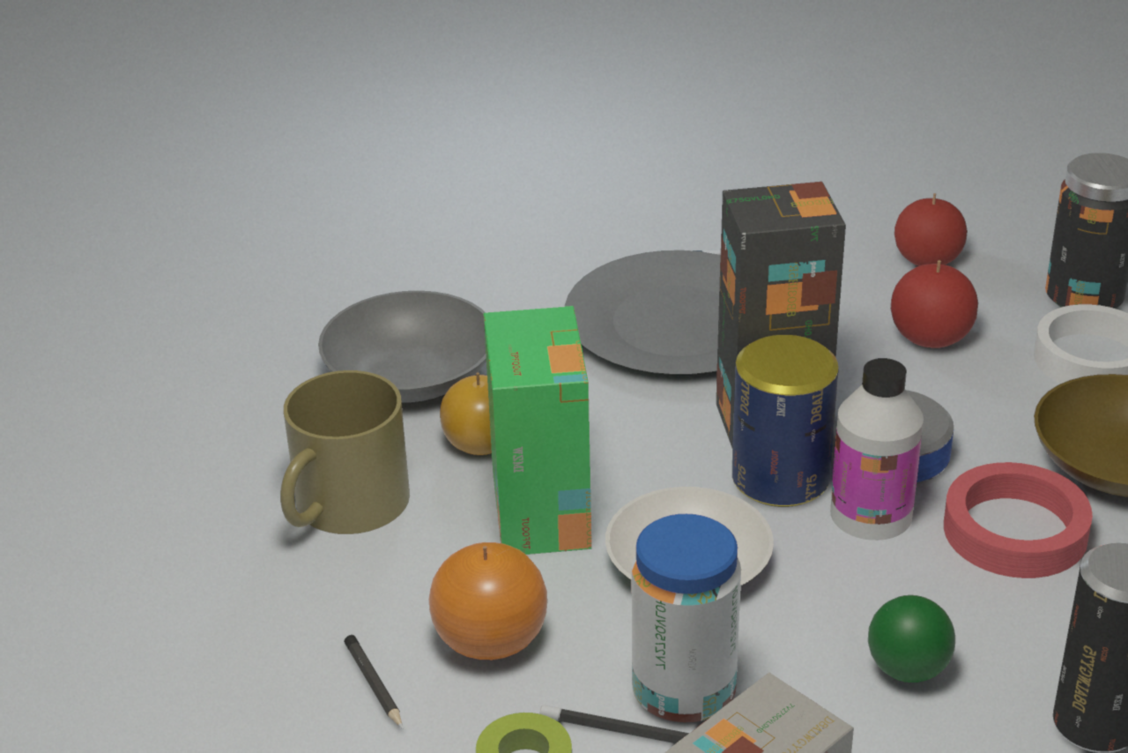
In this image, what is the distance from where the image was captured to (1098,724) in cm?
111.2

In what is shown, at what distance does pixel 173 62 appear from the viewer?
2.00 meters

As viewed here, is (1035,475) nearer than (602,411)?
Yes

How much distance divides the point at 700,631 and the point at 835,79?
0.97 meters

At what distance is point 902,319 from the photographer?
147.9 centimetres

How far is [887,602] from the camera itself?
3.860ft

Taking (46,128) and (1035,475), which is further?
(46,128)

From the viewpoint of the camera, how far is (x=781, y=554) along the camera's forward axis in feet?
4.24

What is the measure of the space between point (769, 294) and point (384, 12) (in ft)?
3.08

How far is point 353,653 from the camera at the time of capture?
3.969ft

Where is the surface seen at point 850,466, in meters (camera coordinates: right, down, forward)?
(0.204, 0.064, 1.276)

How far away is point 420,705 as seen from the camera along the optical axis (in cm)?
117.7

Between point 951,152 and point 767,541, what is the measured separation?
65.7 cm

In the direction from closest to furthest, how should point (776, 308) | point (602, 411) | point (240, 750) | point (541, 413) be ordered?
1. point (240, 750)
2. point (541, 413)
3. point (776, 308)
4. point (602, 411)

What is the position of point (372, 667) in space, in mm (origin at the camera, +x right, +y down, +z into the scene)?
(-128, 194, 1196)

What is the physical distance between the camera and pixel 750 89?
1.91 meters

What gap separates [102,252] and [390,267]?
10.74 inches
